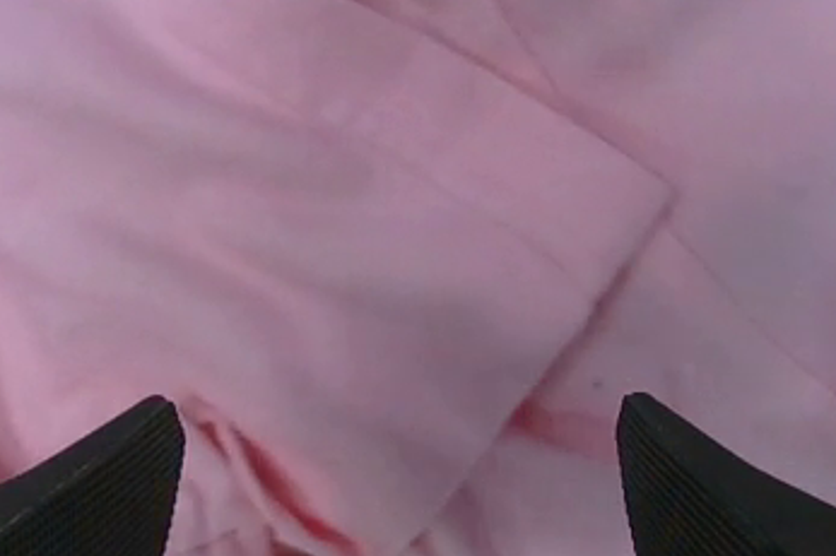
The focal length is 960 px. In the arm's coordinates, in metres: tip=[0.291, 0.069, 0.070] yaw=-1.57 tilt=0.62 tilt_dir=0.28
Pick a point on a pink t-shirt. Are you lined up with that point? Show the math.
Pink t-shirt: pixel (401, 87)
Going straight down, the gripper lands at: (451, 319)
Gap right in the image ≈ -0.009 m
Gap up in the image ≈ 0.047 m
Image right, in the arm's axes = (cos(yaw), sin(yaw)) = (cos(-1.57), sin(-1.57)) = (0.001, -1.000)
Image up, in the arm's axes = (-sin(yaw), cos(yaw)) = (1.000, 0.001)
Move = gap right × image right + gap up × image up = -0.009 × (0.001, -1.000) + 0.047 × (1.000, 0.001) = (0.047, 0.009) m
Target = tip + move = (0.291, 0.069) + (0.047, 0.009) = (0.338, 0.078) m
Distance to move = √(0.047² + 0.009²) = 0.048 m
Lined up (within 0.02 m)? 0.048 ≥ 0.02, so no
